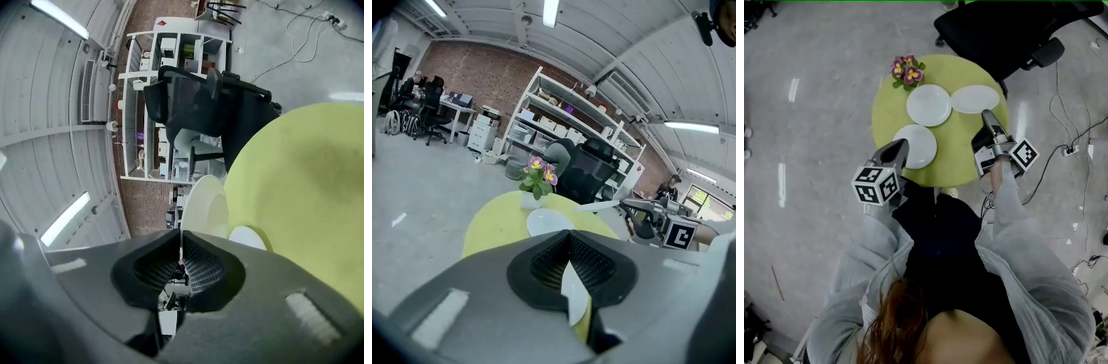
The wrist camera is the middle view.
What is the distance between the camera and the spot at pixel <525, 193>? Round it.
0.3 meters
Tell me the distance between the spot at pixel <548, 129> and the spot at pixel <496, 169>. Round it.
1.2 meters
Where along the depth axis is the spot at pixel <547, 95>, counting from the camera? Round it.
1.7 meters
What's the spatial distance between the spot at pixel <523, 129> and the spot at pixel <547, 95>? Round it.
0.8 meters
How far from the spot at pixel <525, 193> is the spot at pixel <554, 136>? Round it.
2.0 meters
